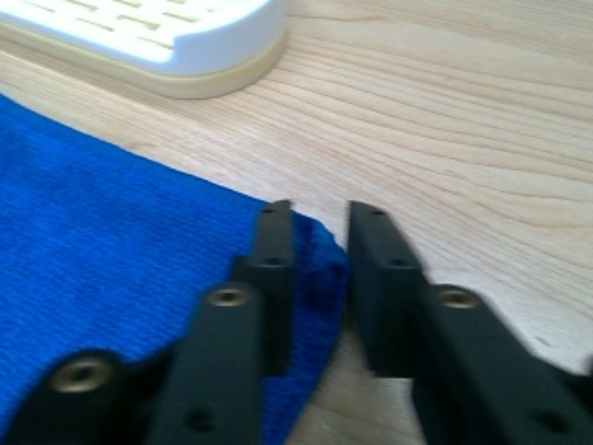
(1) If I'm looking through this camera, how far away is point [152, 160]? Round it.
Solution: The depth is 0.13 meters.
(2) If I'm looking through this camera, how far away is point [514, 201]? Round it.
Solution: The depth is 0.12 meters.
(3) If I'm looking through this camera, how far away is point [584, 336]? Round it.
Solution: The depth is 0.10 meters.
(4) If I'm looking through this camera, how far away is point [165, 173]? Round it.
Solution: The depth is 0.13 meters.
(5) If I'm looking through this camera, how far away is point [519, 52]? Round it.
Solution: The depth is 0.15 meters.
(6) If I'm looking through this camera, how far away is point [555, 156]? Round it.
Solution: The depth is 0.13 meters.
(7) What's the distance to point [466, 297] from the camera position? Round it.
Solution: 0.07 meters.
